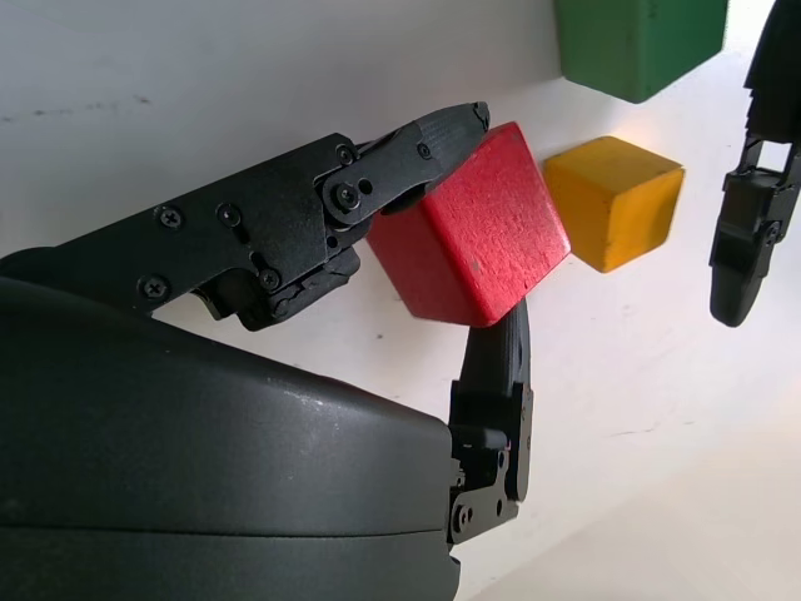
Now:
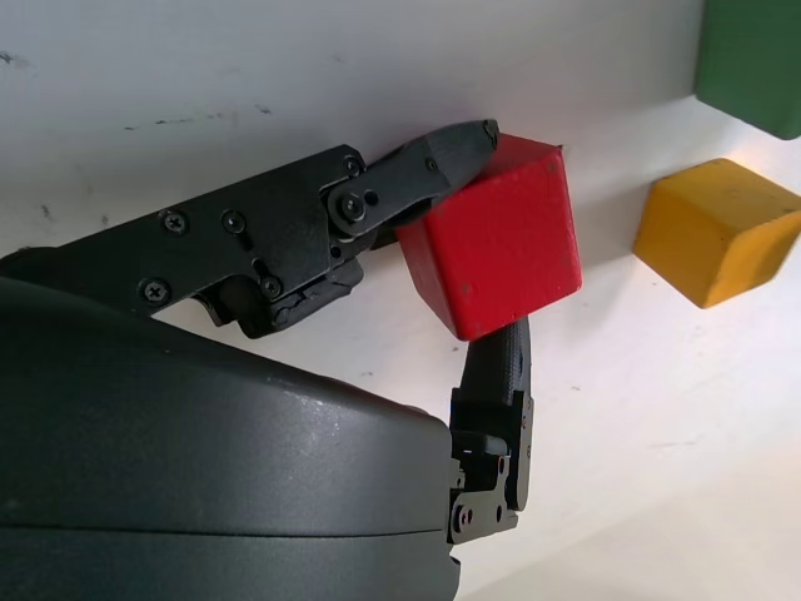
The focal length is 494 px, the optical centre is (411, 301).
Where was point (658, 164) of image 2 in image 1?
[547, 143]
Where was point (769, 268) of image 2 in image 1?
[660, 231]
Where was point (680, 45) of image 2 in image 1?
[540, 31]
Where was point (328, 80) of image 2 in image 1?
[205, 71]
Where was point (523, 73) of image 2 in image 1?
[394, 60]
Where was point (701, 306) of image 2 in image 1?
[602, 270]
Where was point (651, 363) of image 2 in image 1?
[588, 345]
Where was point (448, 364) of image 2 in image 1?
[377, 352]
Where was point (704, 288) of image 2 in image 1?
[600, 253]
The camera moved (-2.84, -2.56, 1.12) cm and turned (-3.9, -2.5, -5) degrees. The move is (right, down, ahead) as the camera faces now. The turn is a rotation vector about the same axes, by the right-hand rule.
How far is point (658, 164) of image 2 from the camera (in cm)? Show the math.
Match in image 1: (547, 143)
Lens distortion: small
Corrected for the turn = (547, 143) rotated by (3.9, 2.5, 5) degrees = (589, 117)
Shift in x = 589 - 658 = -69 px
Pixels from centre = 589 - 411 = 178 px
Depth = (focal length * move right - pixels from centre * move ahead) / shift = (494 * (-2.84) - 178 * 1.12) / (-69) = (-1402.96 - 199.36) / (-69) = -1602.32 / (-69) = 23.2 cm
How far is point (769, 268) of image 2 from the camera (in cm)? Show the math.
Match in image 1: (660, 231)
Lens distortion: small
Corrected for the turn = (660, 231) rotated by (3.9, 2.5, 5) degrees = (697, 218)
Shift in x = 697 - 769 = -72 px
Pixels from centre = 697 - 411 = 286 px
Depth = (focal length * move right - pixels from centre * move ahead) / shift = (494 * (-2.84) - 286 * 1.12) / (-72) = (-1402.96 - 320.32) / (-72) = -1723.28 / (-72) = 23.9 cm
